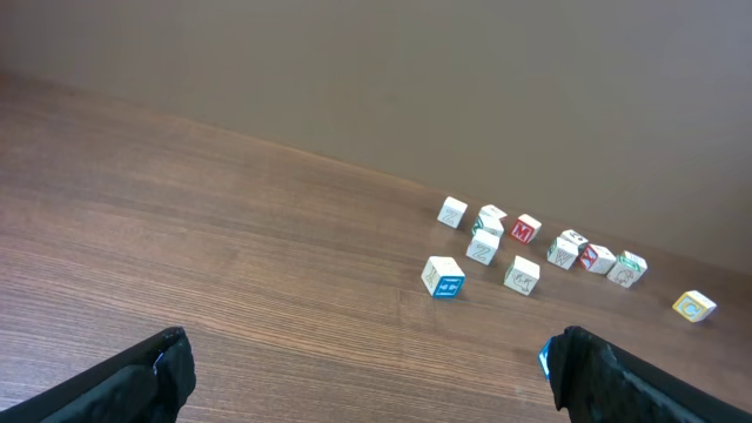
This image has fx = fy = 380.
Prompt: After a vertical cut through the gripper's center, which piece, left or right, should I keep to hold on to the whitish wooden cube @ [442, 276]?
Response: Right

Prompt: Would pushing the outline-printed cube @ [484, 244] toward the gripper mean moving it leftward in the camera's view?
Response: Yes

